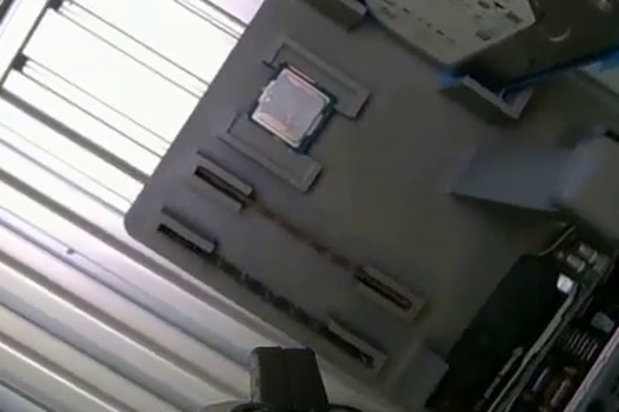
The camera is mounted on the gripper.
**Quick check: width of the small square silver chip (mm)?**
About 36 mm.

**What's the depth to the small square silver chip (mm)?**
About 350 mm.

